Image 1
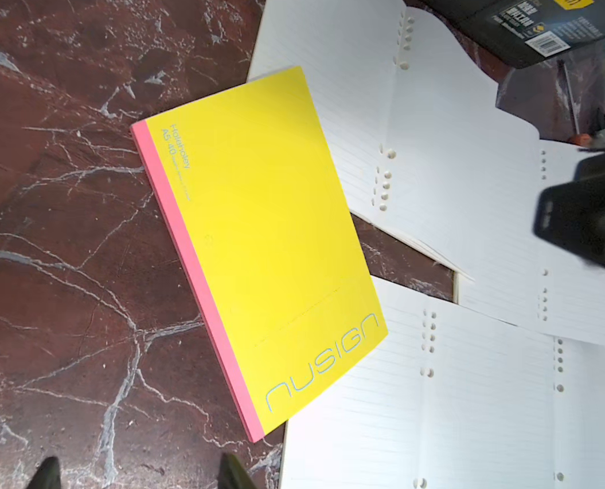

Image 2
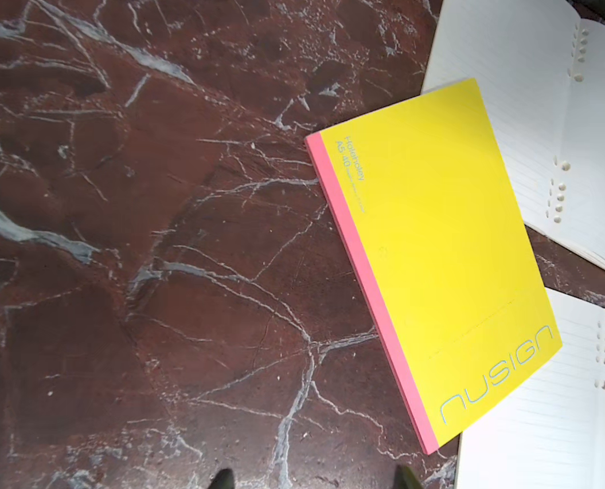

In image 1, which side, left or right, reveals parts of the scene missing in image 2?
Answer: Right.
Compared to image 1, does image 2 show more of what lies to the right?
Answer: No.
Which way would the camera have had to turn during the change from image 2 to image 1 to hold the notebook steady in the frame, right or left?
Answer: Left.
